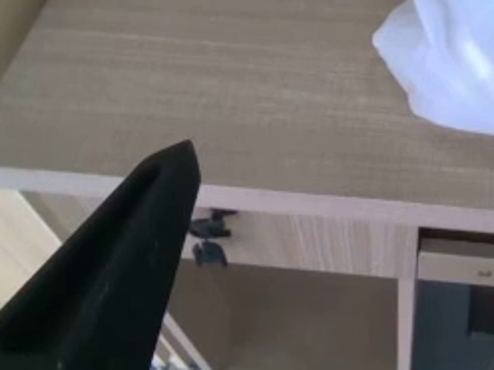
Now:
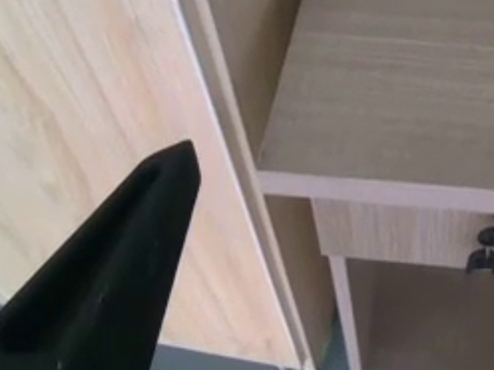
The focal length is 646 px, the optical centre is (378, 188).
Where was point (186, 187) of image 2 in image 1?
on the gripper
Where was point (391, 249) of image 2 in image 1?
hidden
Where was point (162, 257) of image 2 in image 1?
on the gripper
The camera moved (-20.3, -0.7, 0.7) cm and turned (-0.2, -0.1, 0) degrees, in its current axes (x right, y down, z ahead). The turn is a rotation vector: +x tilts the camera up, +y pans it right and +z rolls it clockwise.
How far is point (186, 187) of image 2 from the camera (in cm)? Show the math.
Same point in image 1: it moves with the camera, so can't triangulate
Estimated depth: about 12.4 cm
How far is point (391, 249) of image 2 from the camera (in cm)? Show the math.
Same point in image 1: hidden, so can't triangulate
Estimated depth: about 51.3 cm
